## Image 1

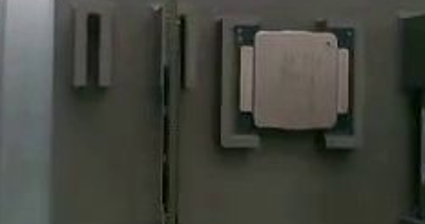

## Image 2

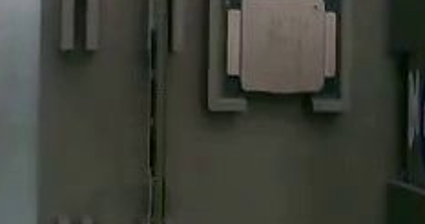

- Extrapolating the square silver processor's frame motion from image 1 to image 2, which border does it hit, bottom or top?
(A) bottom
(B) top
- (B)
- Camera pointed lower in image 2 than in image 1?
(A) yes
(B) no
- (A)
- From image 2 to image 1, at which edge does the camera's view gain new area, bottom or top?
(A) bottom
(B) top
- (B)
